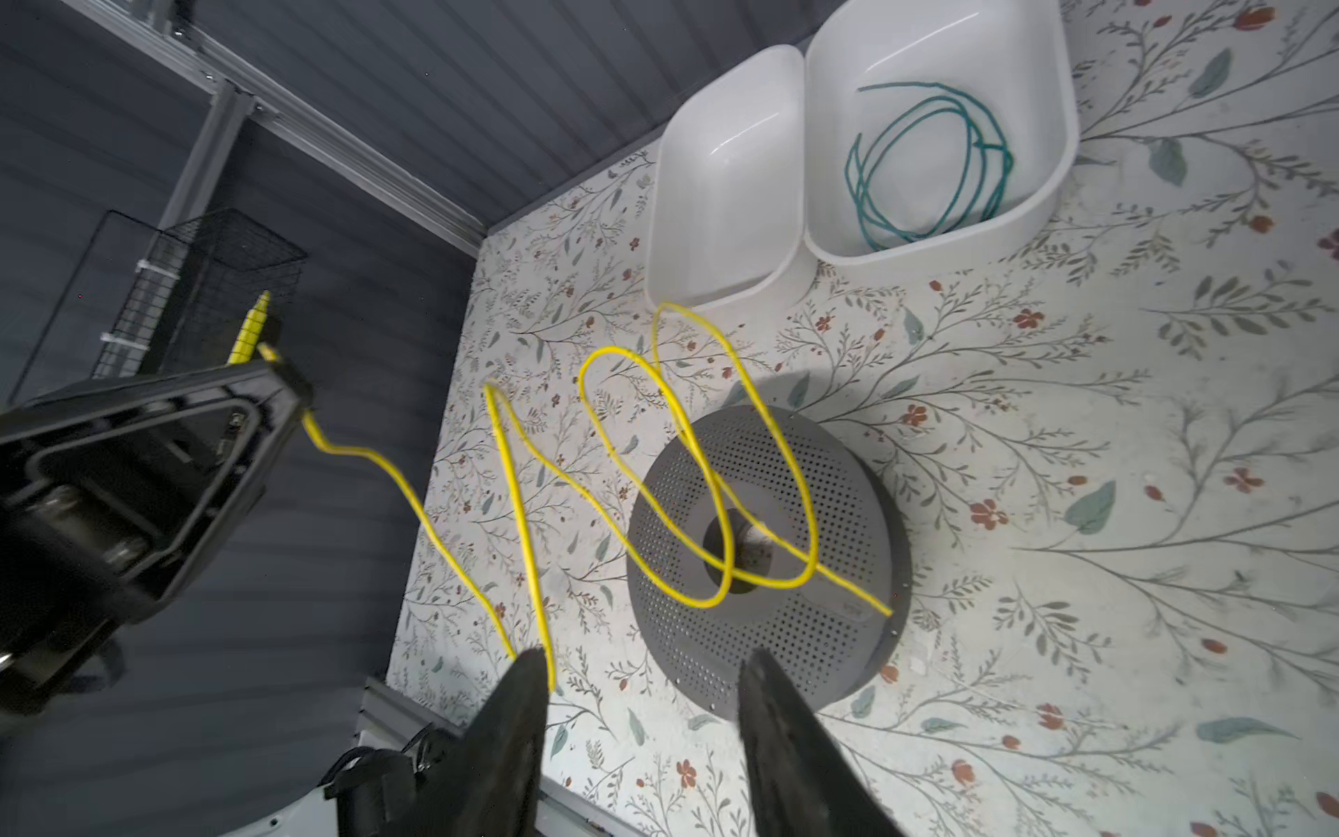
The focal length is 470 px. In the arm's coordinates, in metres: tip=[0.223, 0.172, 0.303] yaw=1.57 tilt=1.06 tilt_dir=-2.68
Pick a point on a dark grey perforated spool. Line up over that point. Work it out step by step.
Dark grey perforated spool: at (825, 635)
Going straight down, the gripper lands at: (923, 647)
Error right in the picture ~ -0.039 m
Error up in the picture ~ 0.007 m
Picture right, in the arm's axes = (cos(yaw), sin(yaw)) = (cos(1.57), sin(1.57)) = (0.001, 1.000)
Picture up, in the arm's axes = (-sin(yaw), cos(yaw)) = (-1.000, 0.001)
Move = error right * picture right + error up * picture up = -0.039 * (0.001, 1.000) + 0.007 * (-1.000, 0.001) = (-0.007, -0.039) m
New position = tip + move = (0.223, 0.172) + (-0.007, -0.039) = (0.216, 0.133) m
Distance to move = sqrt((-0.007)**2 + (-0.039)**2) = 0.040 m
Lined up already (within 0.02 m)? 0.040 >= 0.02, so no
